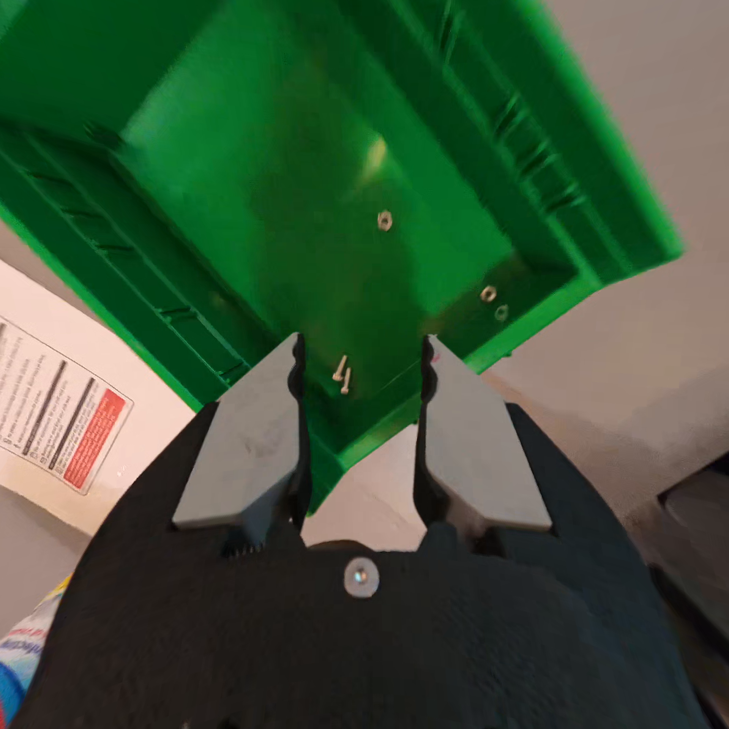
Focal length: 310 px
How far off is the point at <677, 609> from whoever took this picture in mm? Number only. 1211
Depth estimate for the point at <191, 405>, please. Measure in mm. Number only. 154
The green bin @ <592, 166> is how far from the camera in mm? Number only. 127
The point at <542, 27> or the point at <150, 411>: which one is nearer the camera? point at <542, 27>
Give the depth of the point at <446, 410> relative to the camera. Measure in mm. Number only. 89
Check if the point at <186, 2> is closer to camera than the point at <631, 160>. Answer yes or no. no
